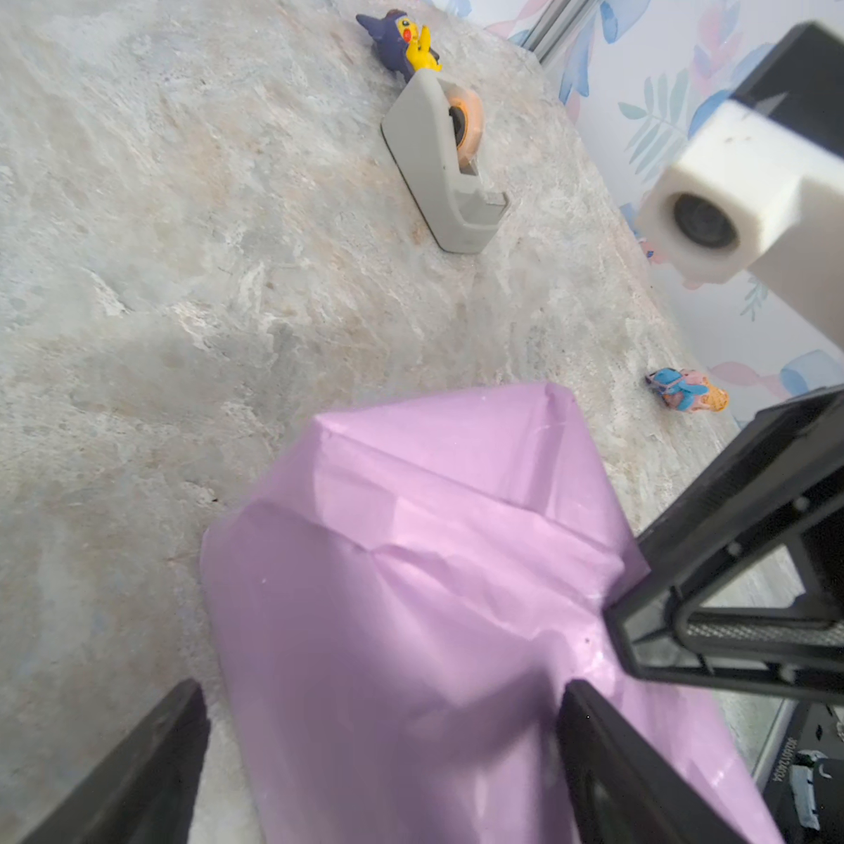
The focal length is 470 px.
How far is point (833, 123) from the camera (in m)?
0.108
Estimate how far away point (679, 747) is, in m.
0.111
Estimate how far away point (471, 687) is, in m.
0.097
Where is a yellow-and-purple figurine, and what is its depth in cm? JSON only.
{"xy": [686, 391], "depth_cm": 44.4}
